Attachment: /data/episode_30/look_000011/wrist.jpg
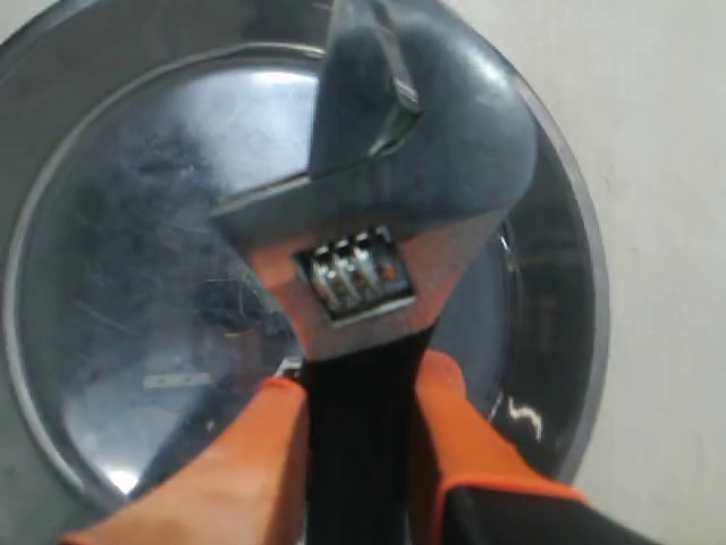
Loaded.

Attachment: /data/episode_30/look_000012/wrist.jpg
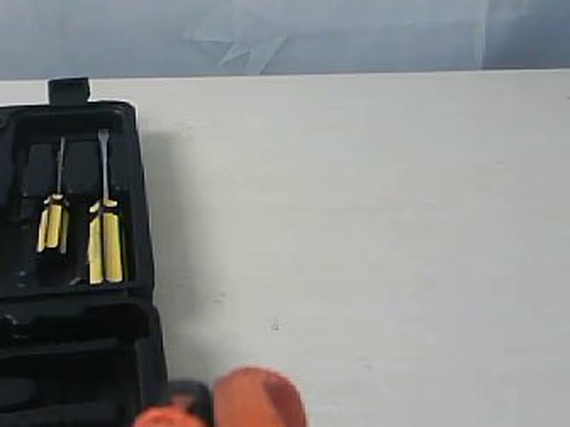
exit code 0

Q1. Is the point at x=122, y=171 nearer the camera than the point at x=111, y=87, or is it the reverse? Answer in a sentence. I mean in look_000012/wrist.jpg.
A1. The point at x=122, y=171 is closest.

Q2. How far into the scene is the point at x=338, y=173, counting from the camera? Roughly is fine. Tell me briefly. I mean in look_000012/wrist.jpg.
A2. Depth: 0.57m.

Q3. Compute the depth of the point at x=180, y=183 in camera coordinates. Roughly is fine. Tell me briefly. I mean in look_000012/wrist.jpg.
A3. Roughly 0.55m.

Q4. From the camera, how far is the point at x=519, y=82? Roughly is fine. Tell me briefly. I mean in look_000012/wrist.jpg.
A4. Looks like 0.70m.

